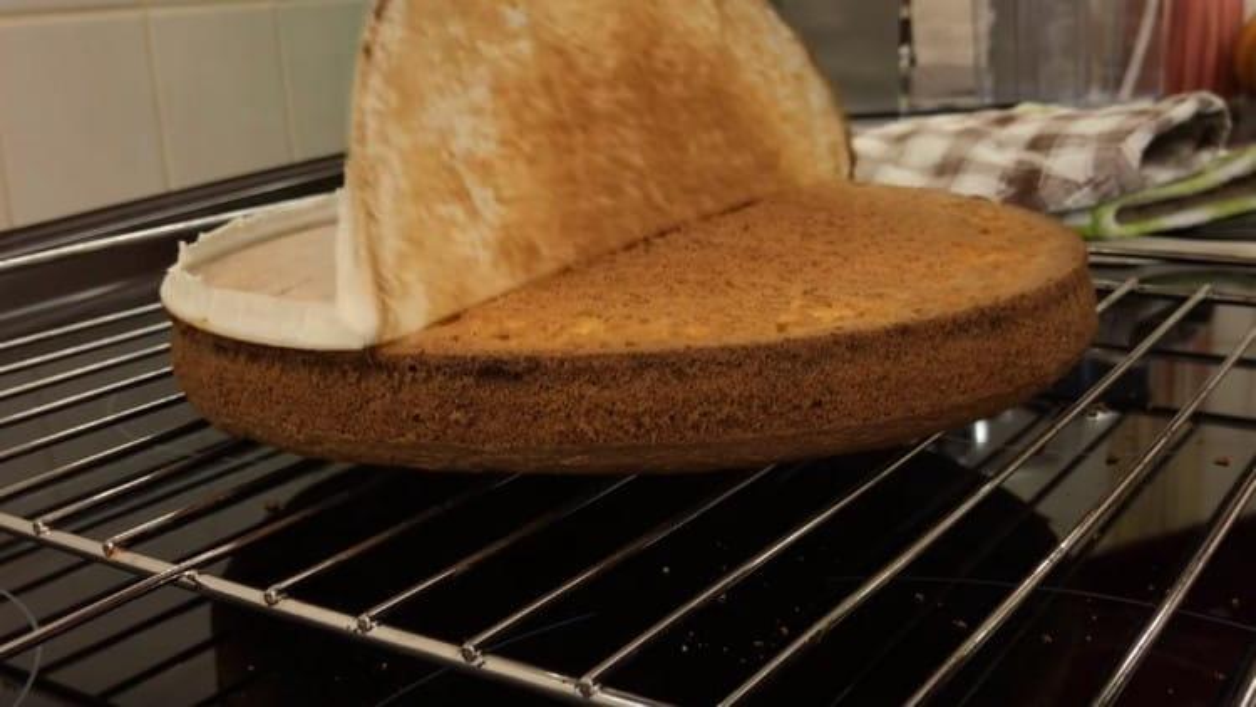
Query: How big is the round sponge cake at <684, 345> along its longest side? Use a full sentence.
Result: Tip to tip, the round sponge cake at <684, 345> measures about 24.9 centimetres.
Query: Which is further off, the round sponge cake at <684, 345> or the checkered kitchen towel at <1049, 149>? Use a full sentence.
Result: Of the round sponge cake at <684, 345> and the checkered kitchen towel at <1049, 149>, the one with the larger depth is the checkered kitchen towel.
